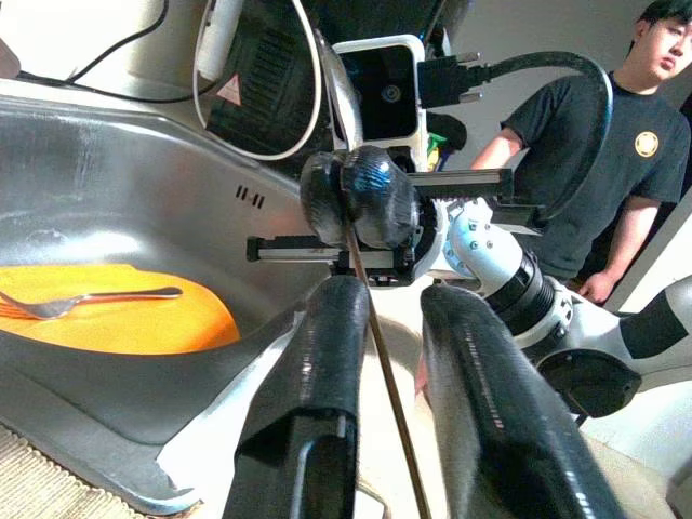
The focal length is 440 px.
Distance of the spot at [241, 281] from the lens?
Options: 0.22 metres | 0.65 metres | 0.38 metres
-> 0.65 metres
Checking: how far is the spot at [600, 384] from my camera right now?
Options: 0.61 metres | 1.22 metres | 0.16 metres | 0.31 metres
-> 0.31 metres
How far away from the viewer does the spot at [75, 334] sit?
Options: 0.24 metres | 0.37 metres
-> 0.37 metres
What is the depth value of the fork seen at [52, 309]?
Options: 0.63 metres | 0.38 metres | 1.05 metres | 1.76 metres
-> 0.38 metres
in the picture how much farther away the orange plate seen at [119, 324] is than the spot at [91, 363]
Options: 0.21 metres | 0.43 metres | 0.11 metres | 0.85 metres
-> 0.21 metres
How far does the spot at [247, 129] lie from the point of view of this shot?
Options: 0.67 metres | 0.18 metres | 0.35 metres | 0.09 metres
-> 0.67 metres
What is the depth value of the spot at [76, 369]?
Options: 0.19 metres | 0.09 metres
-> 0.19 metres
